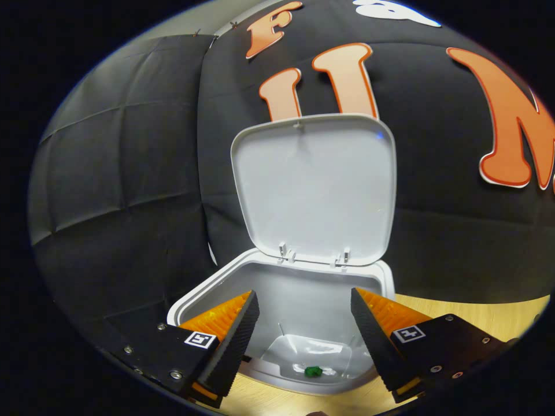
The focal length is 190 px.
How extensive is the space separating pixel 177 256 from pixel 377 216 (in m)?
0.745

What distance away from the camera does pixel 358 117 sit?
0.518 feet

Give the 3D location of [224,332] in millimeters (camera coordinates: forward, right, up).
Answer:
(85, -35, -86)

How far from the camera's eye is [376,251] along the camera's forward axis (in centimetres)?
20.8

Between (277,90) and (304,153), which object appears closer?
(304,153)

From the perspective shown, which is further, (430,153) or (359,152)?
(430,153)

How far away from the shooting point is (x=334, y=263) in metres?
0.226

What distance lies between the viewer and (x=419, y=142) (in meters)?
0.226

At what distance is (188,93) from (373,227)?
708 millimetres

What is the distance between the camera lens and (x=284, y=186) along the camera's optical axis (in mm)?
225

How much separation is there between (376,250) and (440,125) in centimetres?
26.7

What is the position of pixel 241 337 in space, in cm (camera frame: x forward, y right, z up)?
(9.4, -2.7, -9.8)

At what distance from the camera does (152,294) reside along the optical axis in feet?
1.847

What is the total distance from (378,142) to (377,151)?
1.2 cm

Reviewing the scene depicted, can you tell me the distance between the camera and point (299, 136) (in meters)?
0.194

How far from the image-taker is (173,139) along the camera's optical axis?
522 mm

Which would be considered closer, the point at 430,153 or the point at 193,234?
the point at 430,153
